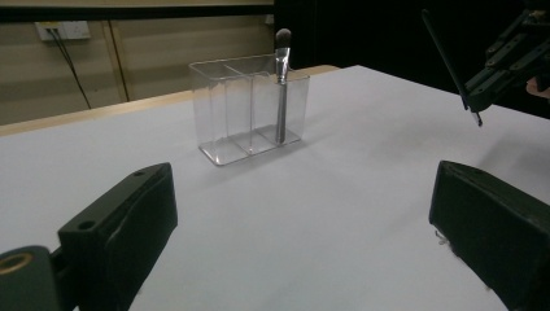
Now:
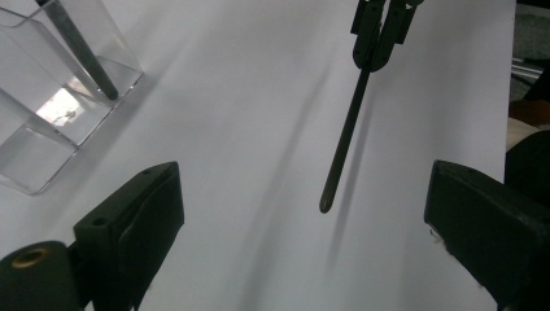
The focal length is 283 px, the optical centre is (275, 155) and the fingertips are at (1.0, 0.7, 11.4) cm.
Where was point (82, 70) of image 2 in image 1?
[274, 125]
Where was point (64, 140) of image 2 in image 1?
[243, 150]
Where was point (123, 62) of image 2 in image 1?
[293, 131]
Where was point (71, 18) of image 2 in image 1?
[287, 96]
